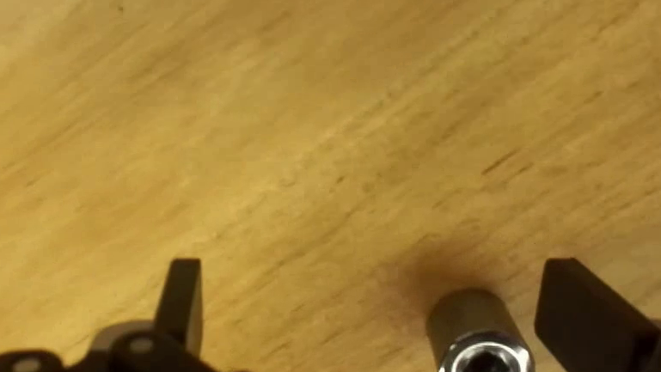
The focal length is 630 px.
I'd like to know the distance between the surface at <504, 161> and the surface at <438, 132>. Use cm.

2.1 centimetres

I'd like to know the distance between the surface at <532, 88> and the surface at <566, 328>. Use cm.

7.2 centimetres

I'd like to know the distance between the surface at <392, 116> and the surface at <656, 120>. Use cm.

7.4 centimetres

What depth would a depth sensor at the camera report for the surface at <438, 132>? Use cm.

19.5 centimetres

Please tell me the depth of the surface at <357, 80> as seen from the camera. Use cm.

19.2 centimetres

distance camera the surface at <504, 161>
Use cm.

19.7 centimetres

